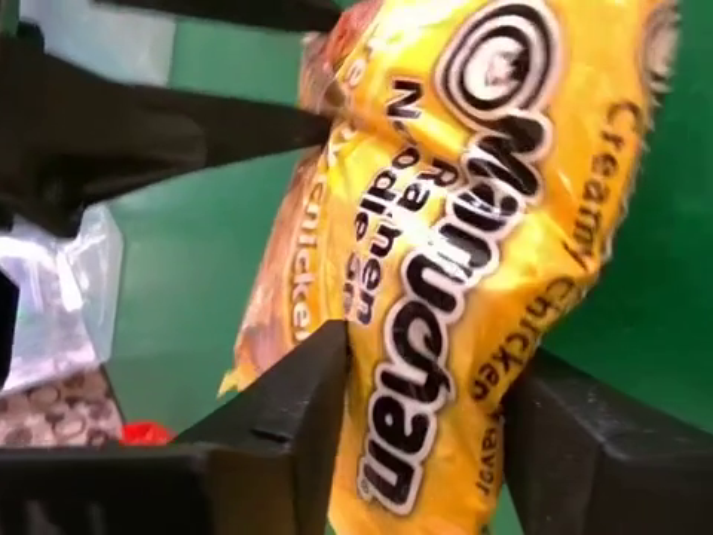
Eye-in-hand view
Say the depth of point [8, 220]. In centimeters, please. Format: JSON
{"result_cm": 10.7}
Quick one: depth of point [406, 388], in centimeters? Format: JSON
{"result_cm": 8.3}
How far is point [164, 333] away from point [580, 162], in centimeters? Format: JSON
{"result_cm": 31.7}
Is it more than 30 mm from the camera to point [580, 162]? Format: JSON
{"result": true}
